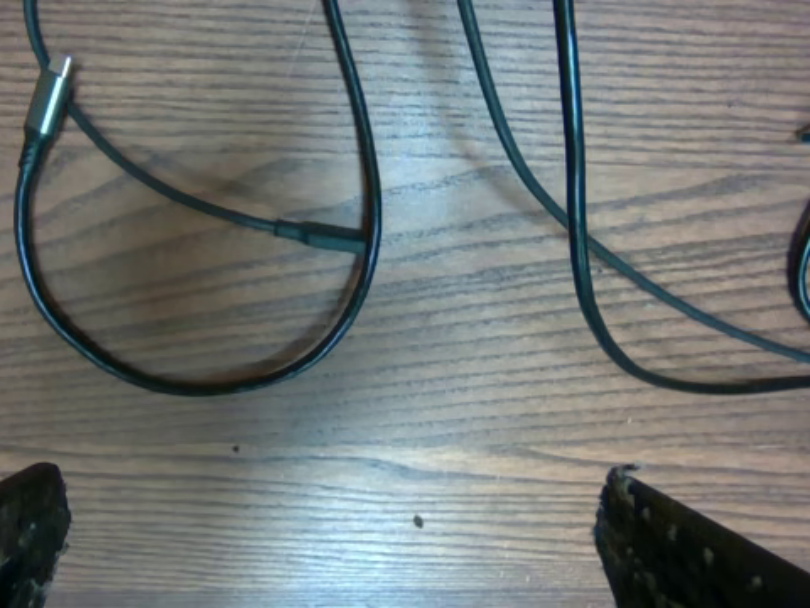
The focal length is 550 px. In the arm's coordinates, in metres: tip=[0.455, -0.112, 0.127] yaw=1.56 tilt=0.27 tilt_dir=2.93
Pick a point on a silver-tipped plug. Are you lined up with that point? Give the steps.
Silver-tipped plug: pixel (54, 81)
Where the gripper would land: (319, 326)
Offset right in the image ≈ -0.092 m
Offset up in the image ≈ 0.090 m
Image right, in the arm's axes = (cos(yaw), sin(yaw)) = (cos(1.56), sin(1.56)) = (0.011, 1.000)
Image up, in the arm's axes = (-sin(yaw), cos(yaw)) = (-1.000, 0.011)
Move = offset right × image right + offset up × image up = -0.092 × (0.011, 1.000) + 0.090 × (-1.000, 0.011) = (-0.091, -0.091) m
New position = tip + move = (0.455, -0.112) + (-0.091, -0.091) = (0.364, -0.203) m
Length of the move = √((-0.091)² + (-0.091)²) = 0.129 m
Lined up (within 0.02 m)? 0.129 ≥ 0.02, so no
